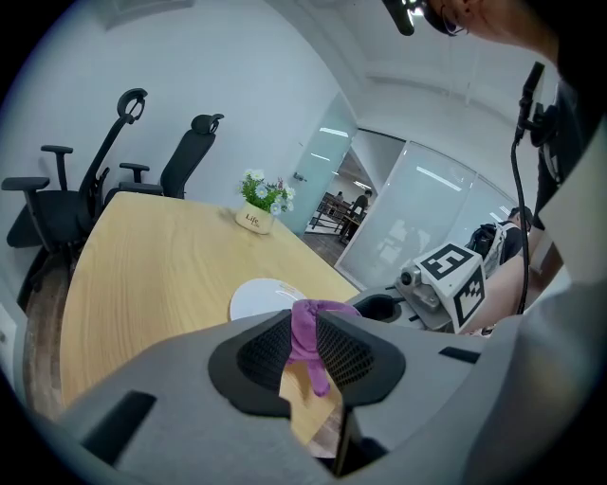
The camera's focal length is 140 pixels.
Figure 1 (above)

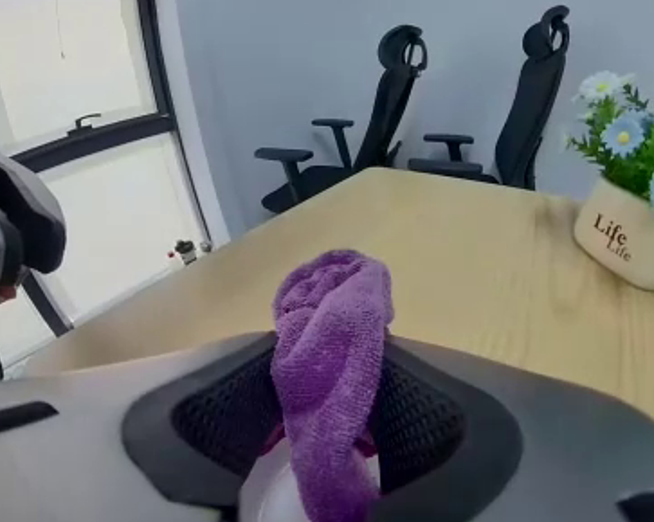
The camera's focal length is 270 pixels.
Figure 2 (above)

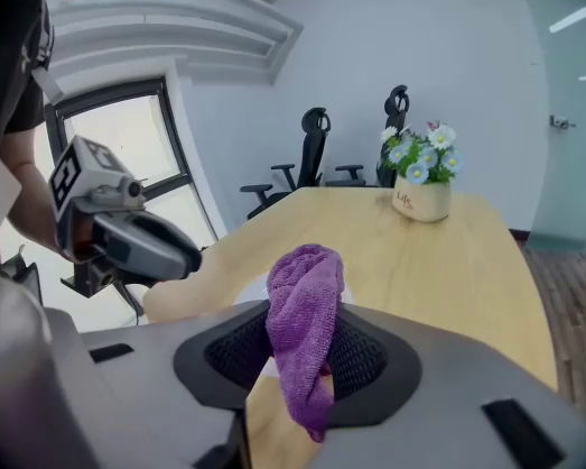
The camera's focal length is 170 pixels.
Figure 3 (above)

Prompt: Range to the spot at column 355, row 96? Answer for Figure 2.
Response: 1491 millimeters.

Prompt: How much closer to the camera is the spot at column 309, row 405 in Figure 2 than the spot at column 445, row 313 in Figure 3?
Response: 58 millimeters.

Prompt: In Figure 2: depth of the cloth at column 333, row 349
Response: 86 millimeters.

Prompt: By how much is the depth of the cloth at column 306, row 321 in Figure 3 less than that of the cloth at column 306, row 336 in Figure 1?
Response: 56 millimeters.

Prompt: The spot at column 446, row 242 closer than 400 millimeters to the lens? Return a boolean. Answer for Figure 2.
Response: True

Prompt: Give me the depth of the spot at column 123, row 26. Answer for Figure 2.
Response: 791 millimeters.

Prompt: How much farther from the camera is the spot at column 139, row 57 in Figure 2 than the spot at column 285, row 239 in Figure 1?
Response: 386 millimeters.

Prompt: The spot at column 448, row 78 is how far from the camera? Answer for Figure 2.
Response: 1105 millimeters.

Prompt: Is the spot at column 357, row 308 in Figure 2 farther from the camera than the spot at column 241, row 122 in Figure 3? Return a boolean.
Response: False

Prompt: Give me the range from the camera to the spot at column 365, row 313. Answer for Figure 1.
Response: 182 millimeters.

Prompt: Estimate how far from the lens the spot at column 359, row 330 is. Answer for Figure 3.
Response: 67 millimeters.

